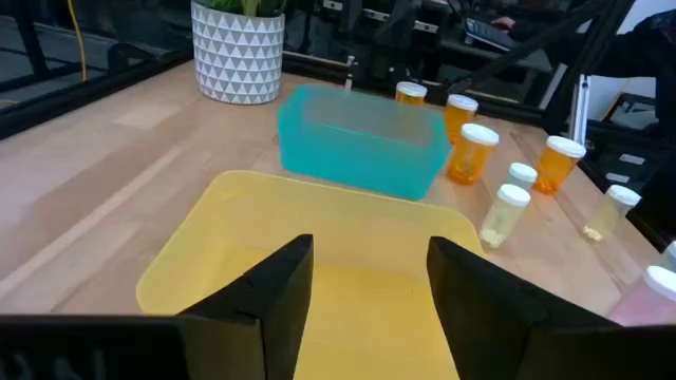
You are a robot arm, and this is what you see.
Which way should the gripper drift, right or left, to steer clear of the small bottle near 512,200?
Left.
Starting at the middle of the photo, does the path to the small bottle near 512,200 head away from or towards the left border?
Away from.
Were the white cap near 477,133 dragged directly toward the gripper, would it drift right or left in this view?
Left.
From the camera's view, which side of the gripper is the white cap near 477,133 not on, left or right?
Left.
